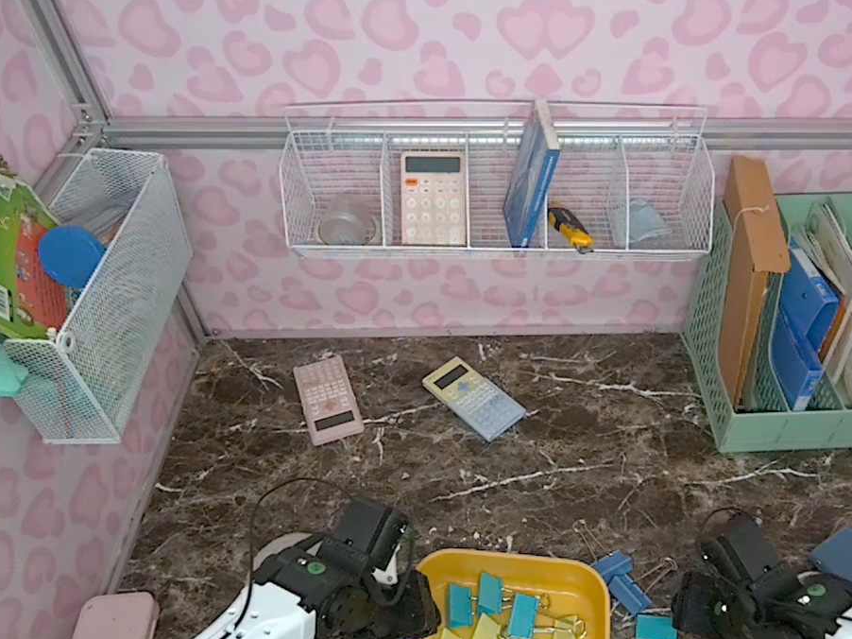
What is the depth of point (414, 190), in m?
0.96
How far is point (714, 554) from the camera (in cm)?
69.7
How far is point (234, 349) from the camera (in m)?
1.22
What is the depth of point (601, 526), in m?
0.99
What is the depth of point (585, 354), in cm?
120.8
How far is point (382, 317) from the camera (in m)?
1.25
